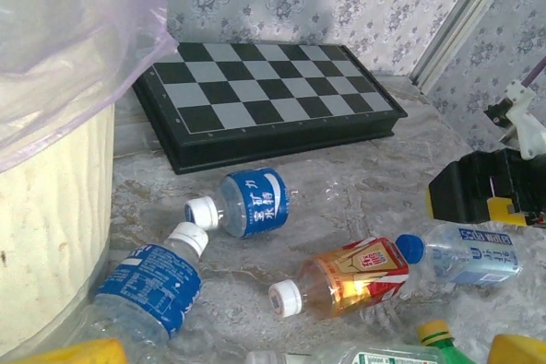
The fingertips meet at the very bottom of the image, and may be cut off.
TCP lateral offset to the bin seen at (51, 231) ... 4.5 inches left
